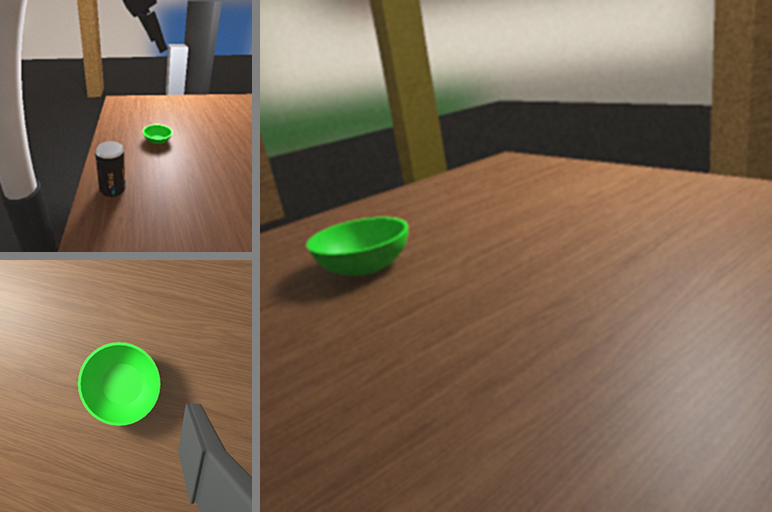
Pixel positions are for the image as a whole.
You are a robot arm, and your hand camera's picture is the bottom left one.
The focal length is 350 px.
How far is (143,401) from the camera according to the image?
16.46 inches

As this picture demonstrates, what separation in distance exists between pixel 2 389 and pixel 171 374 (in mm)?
224

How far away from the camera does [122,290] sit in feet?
1.422

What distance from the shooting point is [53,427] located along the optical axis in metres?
0.445

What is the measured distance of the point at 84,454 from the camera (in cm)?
43.9

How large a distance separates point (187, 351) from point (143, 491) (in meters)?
0.181

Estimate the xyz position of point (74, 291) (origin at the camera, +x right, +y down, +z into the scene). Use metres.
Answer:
(-0.067, -0.122, 0.442)

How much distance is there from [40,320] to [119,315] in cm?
10.5

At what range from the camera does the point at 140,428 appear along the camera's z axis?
0.429 meters

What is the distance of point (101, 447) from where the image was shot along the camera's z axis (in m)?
0.436

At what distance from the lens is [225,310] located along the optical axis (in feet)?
1.364

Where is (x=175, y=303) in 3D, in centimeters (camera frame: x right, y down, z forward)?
(6.0, -10.0, 42.4)

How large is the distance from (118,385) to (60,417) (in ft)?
0.287

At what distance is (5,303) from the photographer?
0.456 m
